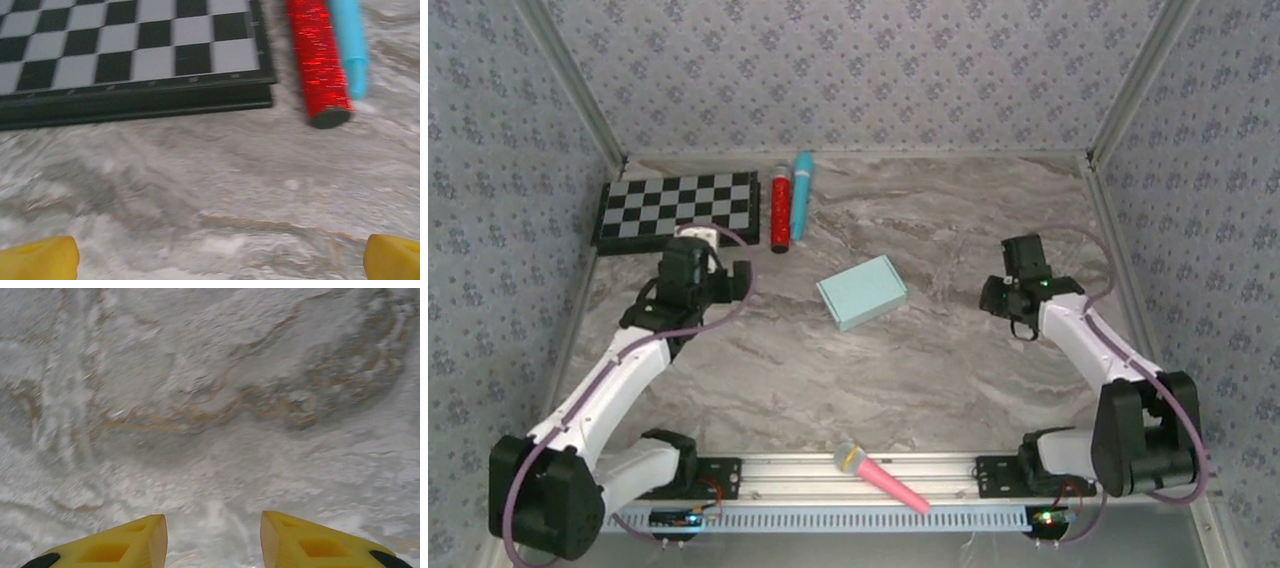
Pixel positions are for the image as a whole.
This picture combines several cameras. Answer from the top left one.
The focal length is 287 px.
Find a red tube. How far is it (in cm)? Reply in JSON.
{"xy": [316, 50], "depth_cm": 28.5}
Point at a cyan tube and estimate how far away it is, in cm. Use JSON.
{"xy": [343, 24], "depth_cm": 30.4}
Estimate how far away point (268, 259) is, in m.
0.237
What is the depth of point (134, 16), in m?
0.317
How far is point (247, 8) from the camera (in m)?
0.308
